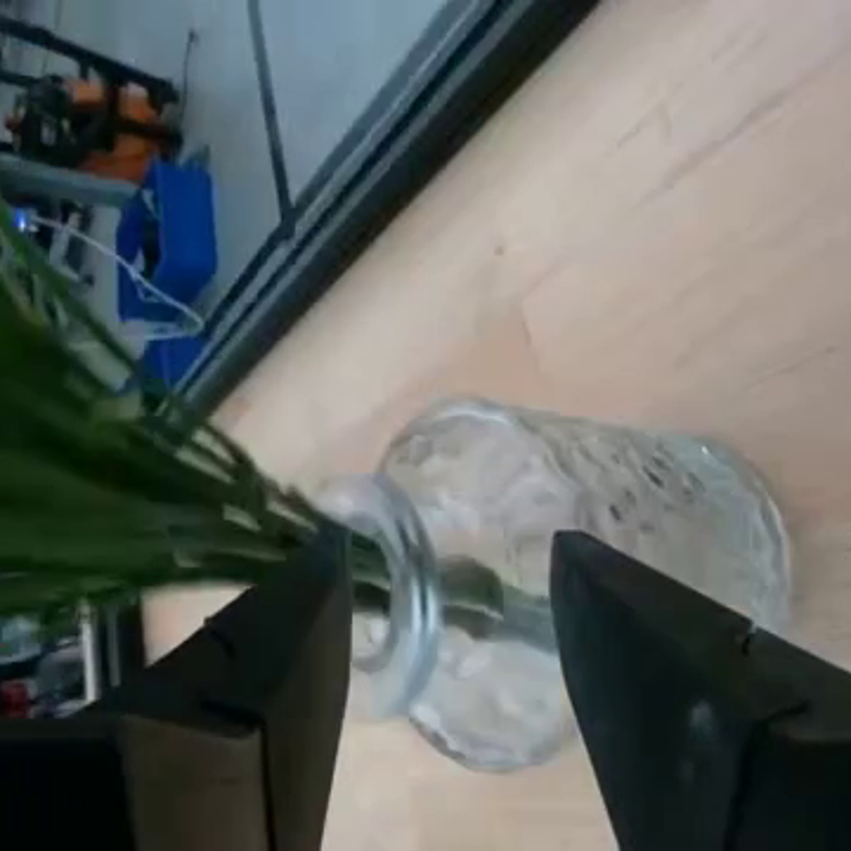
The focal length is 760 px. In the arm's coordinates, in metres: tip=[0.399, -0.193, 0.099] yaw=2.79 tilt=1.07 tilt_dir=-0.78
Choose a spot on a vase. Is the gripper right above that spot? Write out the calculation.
Vase: at (499, 473)
Spot straight below the gripper: (835, 520)
Offset right in the picture ≈ -0.019 m
Offset up in the picture ≈ 0.011 m
Picture right, in the arm's axes = (cos(yaw), sin(yaw)) = (cos(2.79), sin(2.79)) = (-0.939, 0.344)
Picture up, in the arm's axes = (-sin(yaw), cos(yaw)) = (-0.344, -0.939)
Move = offset right × picture right + offset up × picture up = -0.019 × (-0.939, 0.344) + 0.011 × (-0.344, -0.939) = (0.014, -0.017) m
New position = tip + move = (0.399, -0.193) + (0.014, -0.017) = (0.413, -0.210) m
Length of the move = √(0.014² + (-0.017)²) = 0.022 m
Lined up (within 0.02 m)? 0.022 ≥ 0.02, so no
